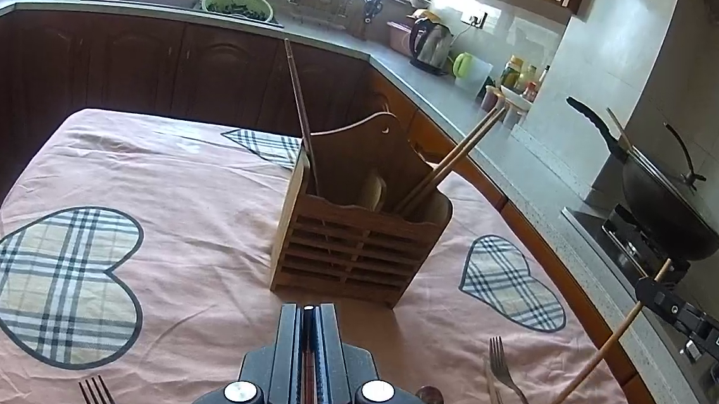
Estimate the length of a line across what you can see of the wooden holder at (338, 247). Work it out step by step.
Physical size ~ 18.9 cm
Edges: (352, 297), (379, 113)
Size in pixels = sqrt((379 - 352)**2 + (297 - 113)**2) = 186 px
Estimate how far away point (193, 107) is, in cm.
142.6
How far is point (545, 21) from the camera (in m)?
1.185
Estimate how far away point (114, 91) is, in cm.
130.5
